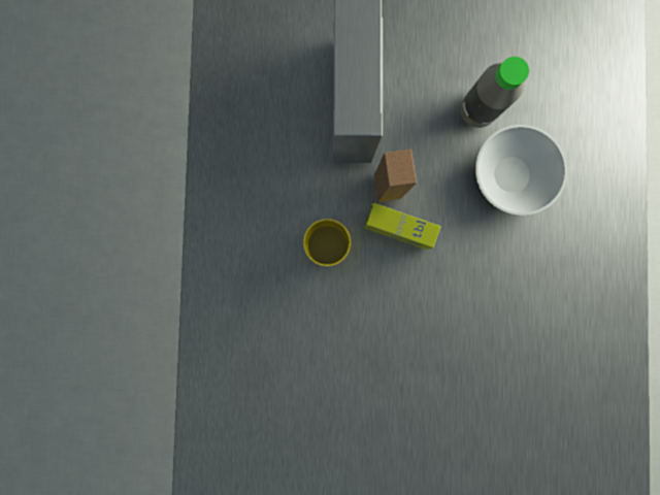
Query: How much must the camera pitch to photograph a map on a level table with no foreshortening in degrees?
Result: 3
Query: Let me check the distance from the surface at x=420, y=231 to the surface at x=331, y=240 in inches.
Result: 4
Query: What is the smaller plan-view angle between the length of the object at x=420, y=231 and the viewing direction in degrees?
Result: 73
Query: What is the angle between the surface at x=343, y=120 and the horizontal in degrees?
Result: 0
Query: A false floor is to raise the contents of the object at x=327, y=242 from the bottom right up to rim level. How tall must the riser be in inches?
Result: 2
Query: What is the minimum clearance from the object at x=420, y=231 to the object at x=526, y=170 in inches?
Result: 3
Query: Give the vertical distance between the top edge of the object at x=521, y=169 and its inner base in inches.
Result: 1
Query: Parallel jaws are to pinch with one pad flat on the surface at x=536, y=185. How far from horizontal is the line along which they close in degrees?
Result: 56
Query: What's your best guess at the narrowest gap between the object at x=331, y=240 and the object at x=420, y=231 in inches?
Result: 1
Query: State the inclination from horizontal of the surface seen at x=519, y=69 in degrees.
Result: 0
